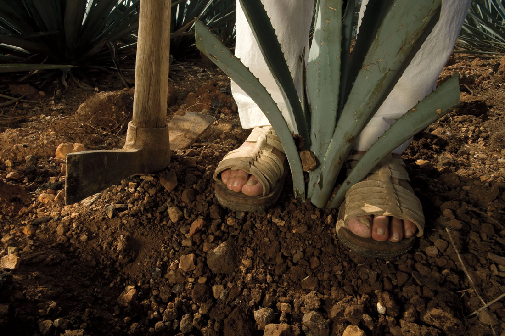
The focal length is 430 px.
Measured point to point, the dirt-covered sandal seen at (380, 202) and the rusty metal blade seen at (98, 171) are 40.0 centimeters apart.
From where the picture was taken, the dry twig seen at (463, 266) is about 56.6 centimeters away.
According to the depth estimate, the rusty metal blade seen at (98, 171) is 60.4 centimeters from the camera.
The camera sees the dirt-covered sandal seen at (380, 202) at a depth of 60.4 centimeters.
